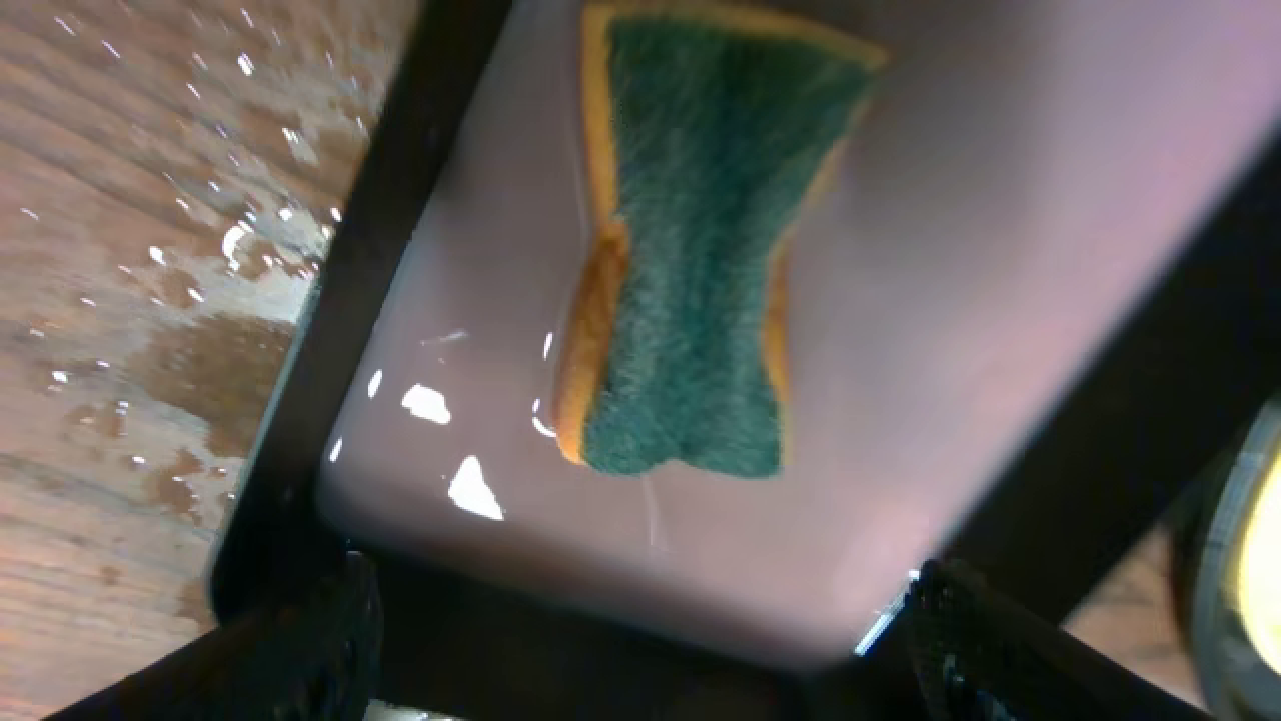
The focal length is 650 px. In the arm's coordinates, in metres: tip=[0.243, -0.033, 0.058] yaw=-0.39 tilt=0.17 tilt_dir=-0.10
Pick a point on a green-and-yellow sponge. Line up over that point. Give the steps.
Green-and-yellow sponge: pixel (691, 263)
Going straight down, the gripper lands at: (601, 421)
Error right in the picture ~ 0.018 m
Error up in the picture ~ 0.035 m
Picture right, in the arm's axes = (cos(yaw), sin(yaw)) = (cos(-0.39), sin(-0.39)) = (0.925, -0.380)
Picture up, in the arm's axes = (-sin(yaw), cos(yaw)) = (0.380, 0.925)
Move = error right * picture right + error up * picture up = 0.018 * (0.925, -0.380) + 0.035 * (0.380, 0.925) = (0.030, 0.026) m
Target = tip + move = (0.243, -0.033) + (0.030, 0.026) = (0.273, -0.007) m
Distance to move = sqrt(0.030**2 + 0.026**2) = 0.040 m
Lined up before moving (within 0.02 m)? 0.040 >= 0.02, so no
